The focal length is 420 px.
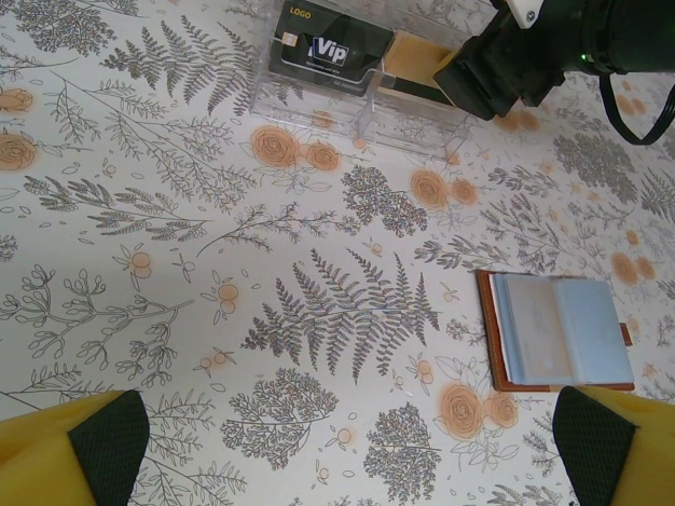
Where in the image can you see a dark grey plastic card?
(321, 50)

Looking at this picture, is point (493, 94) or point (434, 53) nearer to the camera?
point (493, 94)

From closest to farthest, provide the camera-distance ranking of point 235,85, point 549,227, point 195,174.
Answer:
1. point 195,174
2. point 235,85
3. point 549,227

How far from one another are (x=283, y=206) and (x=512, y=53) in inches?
7.51

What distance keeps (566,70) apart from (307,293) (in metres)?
0.231

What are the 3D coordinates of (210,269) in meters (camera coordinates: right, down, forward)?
(-0.085, 0.011, 0.282)

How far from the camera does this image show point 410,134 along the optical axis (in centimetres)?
40.9

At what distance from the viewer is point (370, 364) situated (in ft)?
0.988

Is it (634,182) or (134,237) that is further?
(634,182)

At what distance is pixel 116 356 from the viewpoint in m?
0.241

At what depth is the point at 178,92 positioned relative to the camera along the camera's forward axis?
0.324 metres

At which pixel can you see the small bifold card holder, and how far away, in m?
(553, 332), 0.366 m

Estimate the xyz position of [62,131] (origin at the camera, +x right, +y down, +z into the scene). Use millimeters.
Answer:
(-182, -81, 277)

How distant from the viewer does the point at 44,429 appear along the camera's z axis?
7.2 centimetres

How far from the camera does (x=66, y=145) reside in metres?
0.275

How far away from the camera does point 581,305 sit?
0.387 meters

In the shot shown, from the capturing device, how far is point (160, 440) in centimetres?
23.3

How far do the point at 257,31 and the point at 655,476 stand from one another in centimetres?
41.3

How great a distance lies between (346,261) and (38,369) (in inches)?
8.03

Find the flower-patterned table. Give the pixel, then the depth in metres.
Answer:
[154, 242], 0.274 metres
